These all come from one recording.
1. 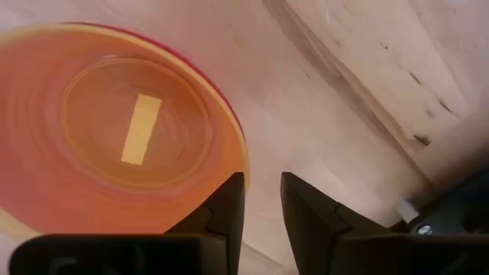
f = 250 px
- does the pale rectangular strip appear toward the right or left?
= left
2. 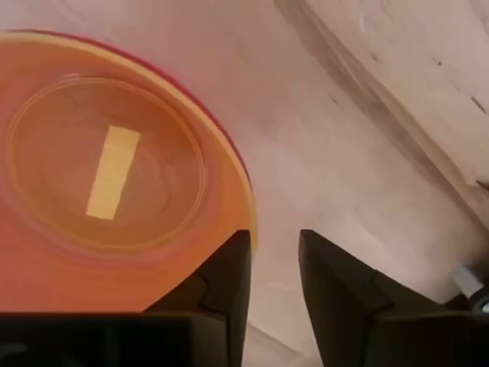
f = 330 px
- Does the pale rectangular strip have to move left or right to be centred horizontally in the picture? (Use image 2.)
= right
